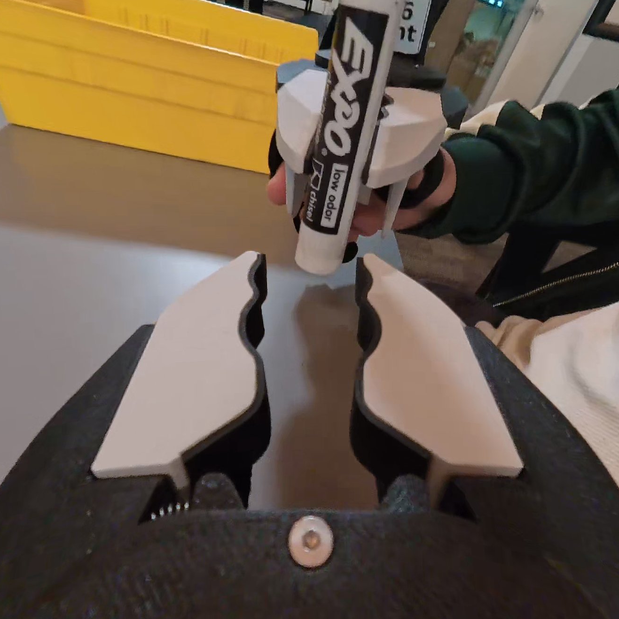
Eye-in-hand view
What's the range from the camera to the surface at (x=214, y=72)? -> 11.6 in
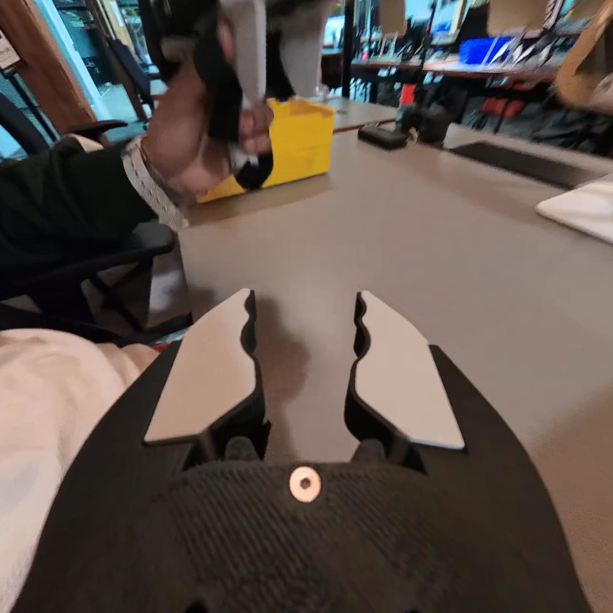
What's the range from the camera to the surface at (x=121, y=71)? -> 158.6 in
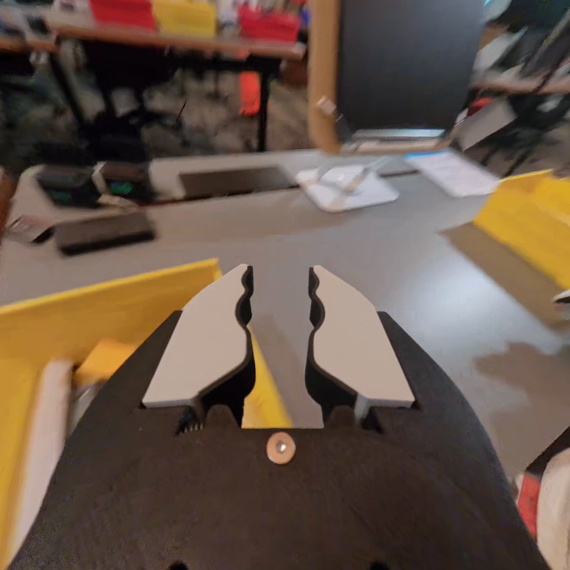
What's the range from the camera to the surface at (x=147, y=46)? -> 49.3 in
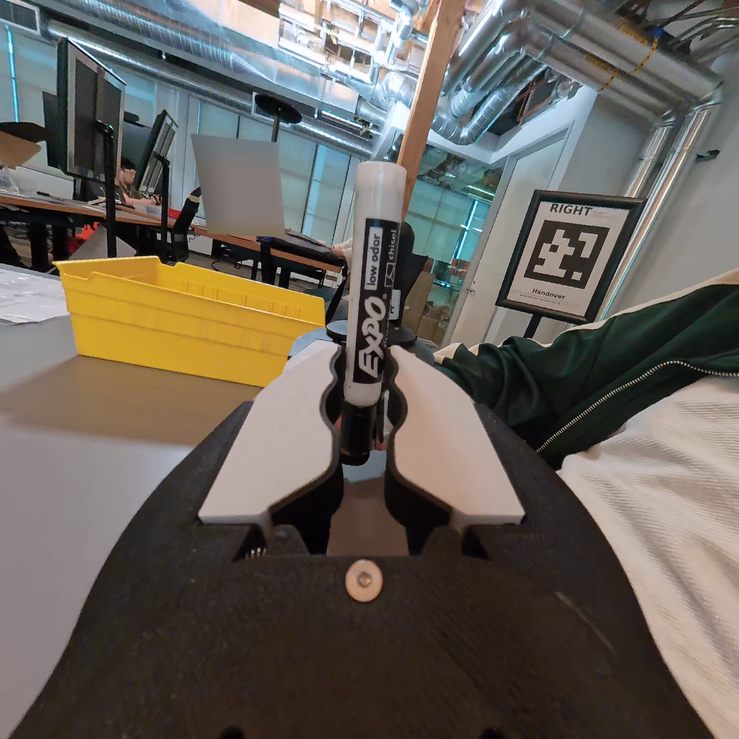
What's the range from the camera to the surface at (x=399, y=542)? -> 9.2 in
